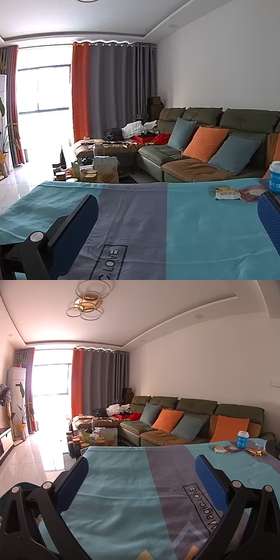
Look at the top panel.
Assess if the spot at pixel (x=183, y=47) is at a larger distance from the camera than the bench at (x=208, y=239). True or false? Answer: True
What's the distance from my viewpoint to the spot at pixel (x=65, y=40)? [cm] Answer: 335
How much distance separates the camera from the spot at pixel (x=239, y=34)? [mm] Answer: 1920
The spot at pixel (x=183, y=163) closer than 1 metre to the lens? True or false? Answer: False
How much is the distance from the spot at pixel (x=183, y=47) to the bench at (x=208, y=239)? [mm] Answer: 3402
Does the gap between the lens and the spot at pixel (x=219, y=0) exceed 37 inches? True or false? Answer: True
